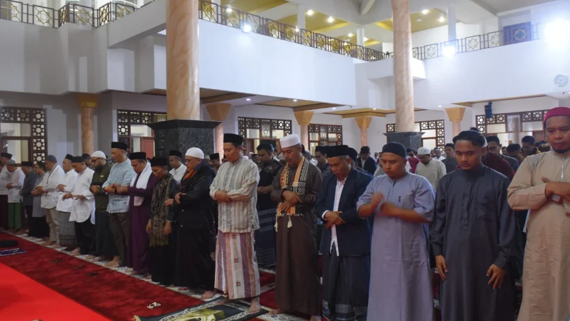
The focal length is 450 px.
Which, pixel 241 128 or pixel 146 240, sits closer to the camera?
pixel 146 240

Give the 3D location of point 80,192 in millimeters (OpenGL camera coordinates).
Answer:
(-2463, -385, -5292)

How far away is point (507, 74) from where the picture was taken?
38.2 ft

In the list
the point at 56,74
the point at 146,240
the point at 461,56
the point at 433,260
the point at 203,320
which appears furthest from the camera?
the point at 461,56

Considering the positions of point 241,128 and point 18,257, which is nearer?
point 18,257

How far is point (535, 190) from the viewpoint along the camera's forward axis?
206 centimetres

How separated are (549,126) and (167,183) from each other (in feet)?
9.92

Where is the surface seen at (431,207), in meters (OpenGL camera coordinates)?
(0.80, -0.26, -2.47)

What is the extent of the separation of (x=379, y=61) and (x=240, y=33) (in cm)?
519

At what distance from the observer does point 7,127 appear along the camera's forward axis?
975cm

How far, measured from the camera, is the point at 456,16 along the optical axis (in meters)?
15.1

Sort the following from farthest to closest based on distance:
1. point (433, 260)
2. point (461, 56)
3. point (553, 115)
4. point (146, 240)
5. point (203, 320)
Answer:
point (461, 56) → point (146, 240) → point (203, 320) → point (433, 260) → point (553, 115)

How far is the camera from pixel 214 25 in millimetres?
8865

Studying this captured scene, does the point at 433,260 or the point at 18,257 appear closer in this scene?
the point at 433,260

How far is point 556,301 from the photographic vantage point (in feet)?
6.71

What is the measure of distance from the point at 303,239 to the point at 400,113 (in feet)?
25.8

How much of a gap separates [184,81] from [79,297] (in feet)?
10.4

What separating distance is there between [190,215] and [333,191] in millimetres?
1446

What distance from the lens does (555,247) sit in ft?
6.76

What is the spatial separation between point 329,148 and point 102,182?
10.2ft

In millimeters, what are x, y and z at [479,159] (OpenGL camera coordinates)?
(1009, 6, -2338)

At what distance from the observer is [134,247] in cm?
450

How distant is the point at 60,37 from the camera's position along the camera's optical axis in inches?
376
